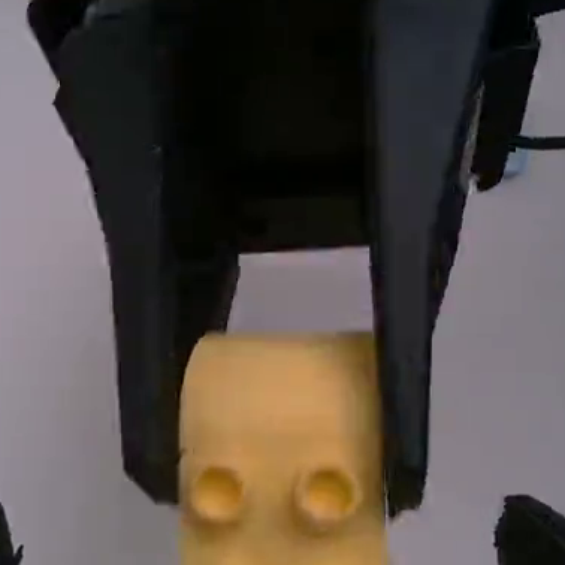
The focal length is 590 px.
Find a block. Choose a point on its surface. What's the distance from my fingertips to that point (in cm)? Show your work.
Where the fingertips would meet: pixel (256, 531), depth ~ 9.5 cm
Block: pixel (286, 479), depth ~ 8.1 cm
Ahead = object depth - fingertip depth = 8.1 - 9.5 = -1.4 cm
Right of the fingertips ~ 0.4 cm
Down from the fingertips ~ -1.2 cm
Straight-line distance = sqrt(ahead**2 + right**2 + down**2) = sqrt((-1.4)**2 + 0.4**2 + (-1.2)**2) = 1.9 cm
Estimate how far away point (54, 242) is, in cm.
37.7
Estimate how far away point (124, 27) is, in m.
0.100
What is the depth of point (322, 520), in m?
0.077
